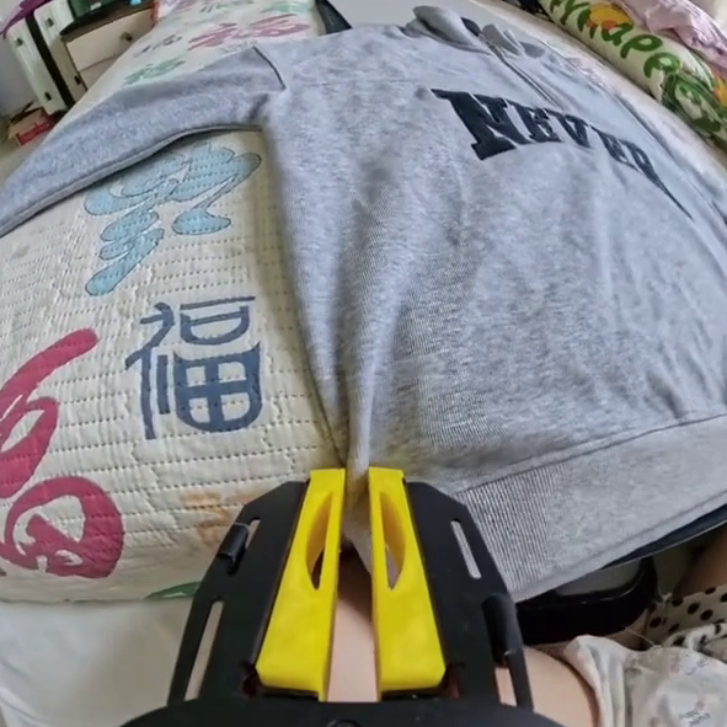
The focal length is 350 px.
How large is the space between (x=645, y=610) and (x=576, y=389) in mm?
339

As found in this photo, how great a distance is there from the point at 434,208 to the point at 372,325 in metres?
0.112

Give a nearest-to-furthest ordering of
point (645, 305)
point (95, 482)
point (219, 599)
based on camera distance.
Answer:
point (219, 599), point (95, 482), point (645, 305)

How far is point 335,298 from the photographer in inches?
7.48

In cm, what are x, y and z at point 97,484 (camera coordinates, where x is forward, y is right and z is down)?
(14.7, -14.7, 5.6)

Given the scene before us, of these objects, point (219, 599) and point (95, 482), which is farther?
point (95, 482)

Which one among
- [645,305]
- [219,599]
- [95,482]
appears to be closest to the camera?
[219,599]

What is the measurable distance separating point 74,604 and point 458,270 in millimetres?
391

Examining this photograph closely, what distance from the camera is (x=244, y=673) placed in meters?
0.045

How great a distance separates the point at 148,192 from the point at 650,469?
42.2cm

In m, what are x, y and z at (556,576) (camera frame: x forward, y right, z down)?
(0.143, 0.107, 0.106)

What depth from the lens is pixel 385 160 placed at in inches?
10.02

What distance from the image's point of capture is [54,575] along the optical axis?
0.465 feet

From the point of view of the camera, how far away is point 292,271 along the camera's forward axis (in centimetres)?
19.7

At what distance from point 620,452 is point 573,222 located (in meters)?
0.183

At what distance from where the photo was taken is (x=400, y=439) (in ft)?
0.538

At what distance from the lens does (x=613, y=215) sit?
0.265 metres

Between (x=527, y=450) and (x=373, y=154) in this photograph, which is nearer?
(x=527, y=450)

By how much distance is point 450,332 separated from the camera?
188 millimetres

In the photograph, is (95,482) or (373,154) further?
(373,154)

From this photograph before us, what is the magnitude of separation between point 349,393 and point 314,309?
49mm

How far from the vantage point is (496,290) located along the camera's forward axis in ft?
0.681

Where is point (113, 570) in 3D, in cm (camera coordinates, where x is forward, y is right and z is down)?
(15.8, -16.4, 12.1)
